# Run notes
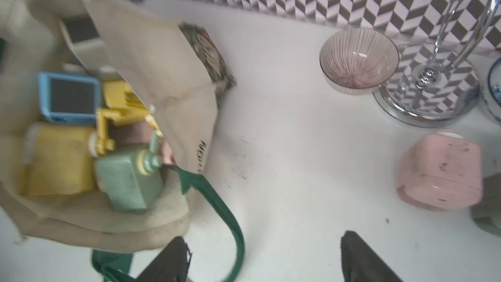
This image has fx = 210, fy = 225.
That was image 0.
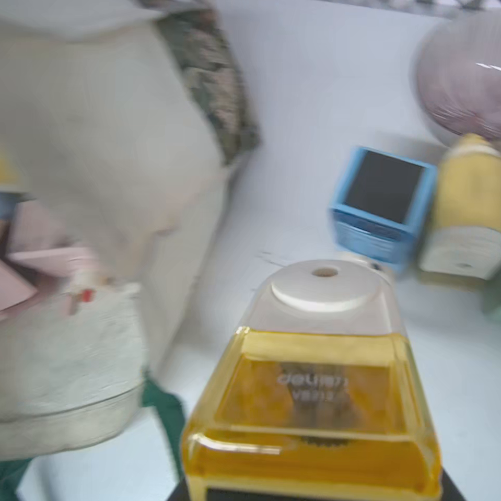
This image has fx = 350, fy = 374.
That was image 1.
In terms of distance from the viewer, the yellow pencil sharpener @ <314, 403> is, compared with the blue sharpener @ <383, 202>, closer.
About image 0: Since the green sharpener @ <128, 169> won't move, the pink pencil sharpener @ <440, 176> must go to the left in the image to meet it.
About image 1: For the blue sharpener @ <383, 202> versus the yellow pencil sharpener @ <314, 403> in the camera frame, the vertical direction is up.
